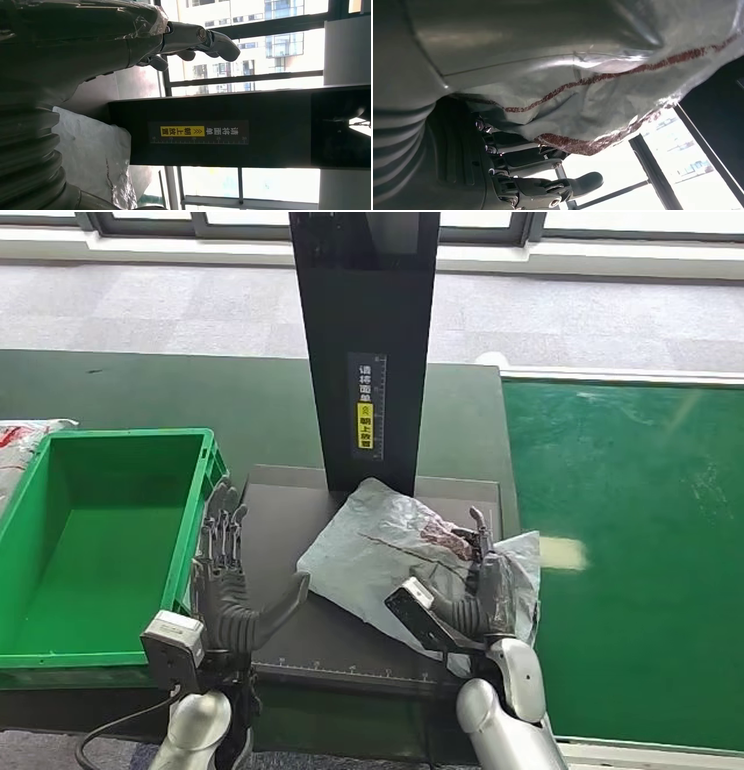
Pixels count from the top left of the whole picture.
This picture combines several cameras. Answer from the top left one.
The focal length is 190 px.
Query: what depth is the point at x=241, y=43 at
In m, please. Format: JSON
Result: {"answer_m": 2.183}
